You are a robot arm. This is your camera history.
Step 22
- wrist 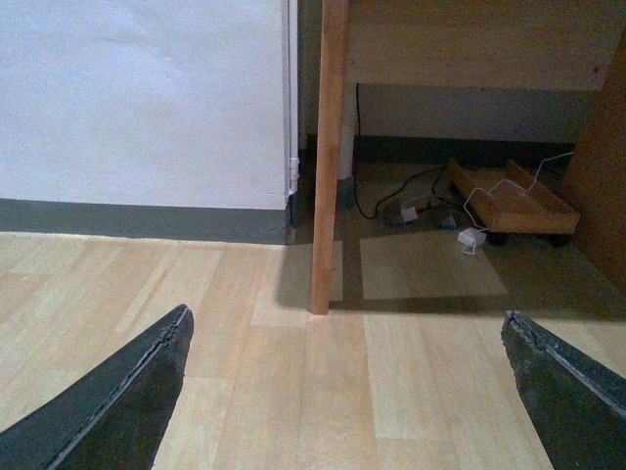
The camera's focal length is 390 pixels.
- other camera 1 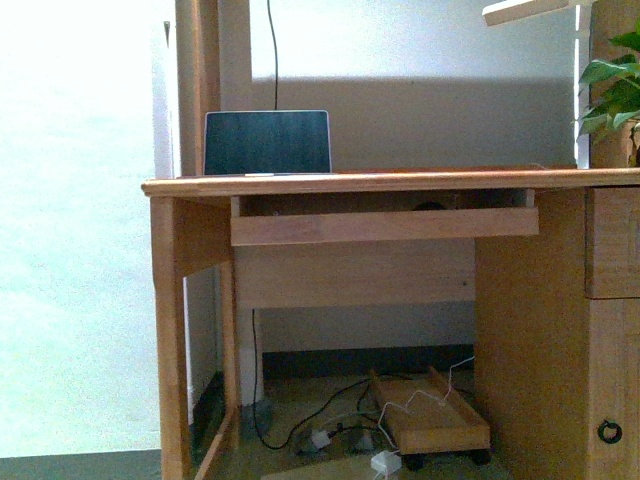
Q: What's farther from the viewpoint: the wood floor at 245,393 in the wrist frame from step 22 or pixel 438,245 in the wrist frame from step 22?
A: pixel 438,245 in the wrist frame from step 22
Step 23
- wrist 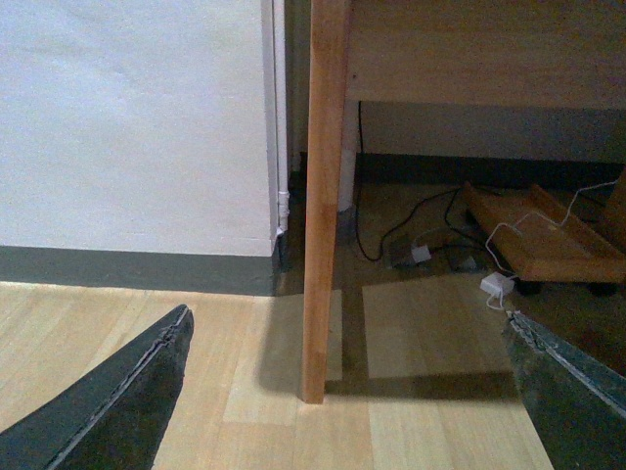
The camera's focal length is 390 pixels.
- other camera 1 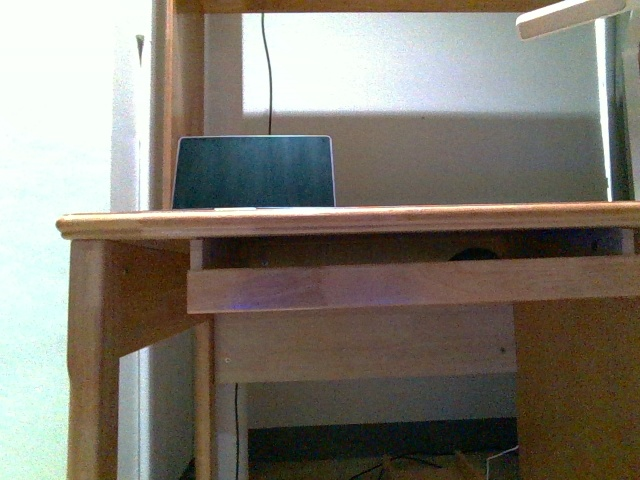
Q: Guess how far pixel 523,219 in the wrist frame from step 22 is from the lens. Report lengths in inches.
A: 41.3in
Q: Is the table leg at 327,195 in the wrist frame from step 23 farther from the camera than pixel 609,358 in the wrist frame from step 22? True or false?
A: false
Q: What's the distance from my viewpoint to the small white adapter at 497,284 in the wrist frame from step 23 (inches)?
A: 38.8in
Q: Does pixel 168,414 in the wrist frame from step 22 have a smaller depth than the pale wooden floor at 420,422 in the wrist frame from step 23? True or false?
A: true
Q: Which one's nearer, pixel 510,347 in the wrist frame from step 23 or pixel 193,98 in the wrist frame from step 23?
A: pixel 510,347 in the wrist frame from step 23
